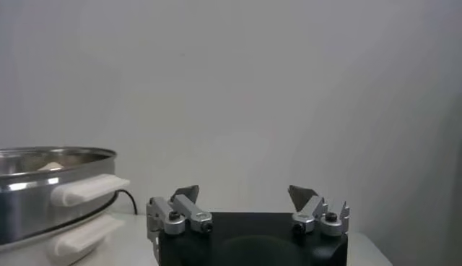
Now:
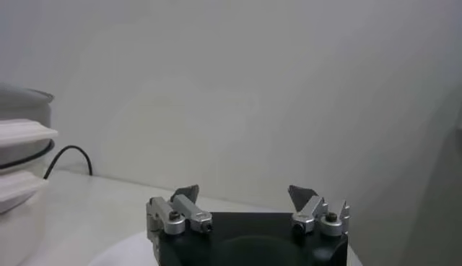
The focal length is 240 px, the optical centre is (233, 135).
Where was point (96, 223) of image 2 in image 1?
[152, 256]
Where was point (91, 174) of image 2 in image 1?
[136, 213]
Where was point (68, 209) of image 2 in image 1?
[126, 246]
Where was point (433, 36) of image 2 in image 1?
[428, 52]
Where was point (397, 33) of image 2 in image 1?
[394, 54]
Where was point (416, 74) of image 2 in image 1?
[420, 86]
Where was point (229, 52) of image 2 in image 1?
[246, 91]
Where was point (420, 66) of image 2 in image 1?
[422, 80]
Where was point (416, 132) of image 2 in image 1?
[432, 139]
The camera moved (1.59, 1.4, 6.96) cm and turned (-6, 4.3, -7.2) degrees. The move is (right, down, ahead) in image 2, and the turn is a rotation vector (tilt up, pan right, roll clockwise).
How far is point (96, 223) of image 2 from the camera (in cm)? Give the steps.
Match in image 1: (152, 256)
Lens distortion: small
Without the rotation = (152, 256) rotated by (6, -4.3, 7.2) degrees = (123, 217)
Disparity in x = 123 − 96 = 27 px
Pixels from centre = 123 − 233 = -110 px
Depth = (focal length × move right − pixels from centre × move ahead) ÷ disparity = (240 × 1.59 − (-110) × 6.96) ÷ 27 = (381.6 − (-765.6)) ÷ 27 = 1147.2 ÷ 27 = 42.5 cm
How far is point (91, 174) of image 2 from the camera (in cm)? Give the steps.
Match in image 1: (136, 213)
Lens distortion: small
Without the rotation = (136, 213) rotated by (6, -4.3, 7.2) degrees = (110, 174)
Disparity in x = 110 − 91 = 19 px
Pixels from centre = 110 − 233 = -123 px
Depth = (focal length × move right − pixels from centre × move ahead) ÷ disparity = (240 × 1.59 − (-123) × 6.96) ÷ 19 = (381.6 − (-856.08)) ÷ 19 = 1237.68 ÷ 19 = 65.1 cm
